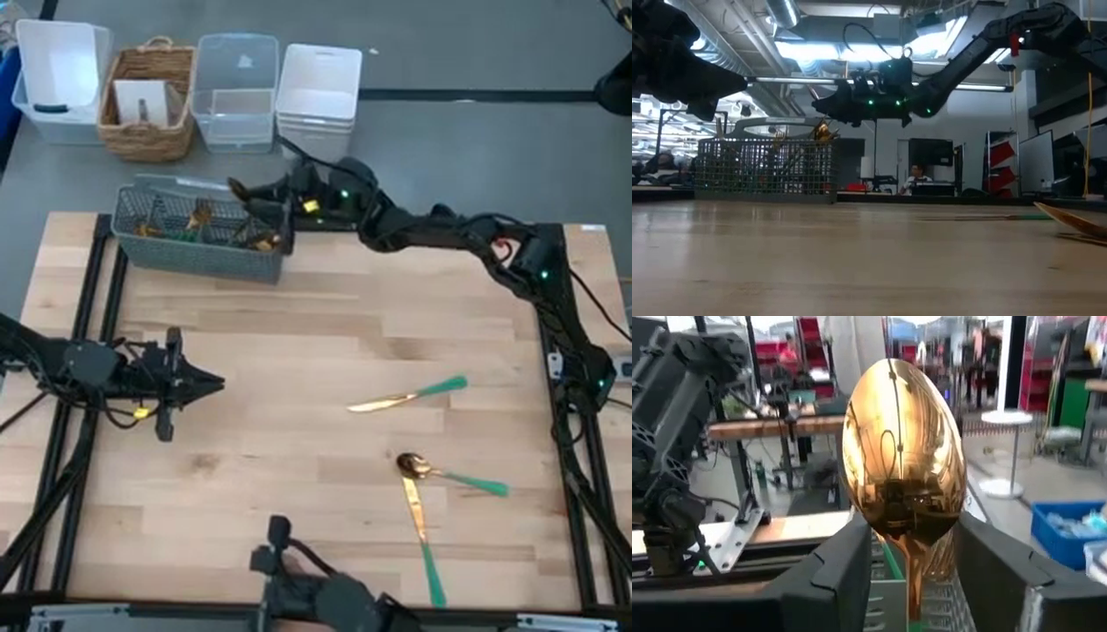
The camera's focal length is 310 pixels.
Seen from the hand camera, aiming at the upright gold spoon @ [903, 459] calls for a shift up.
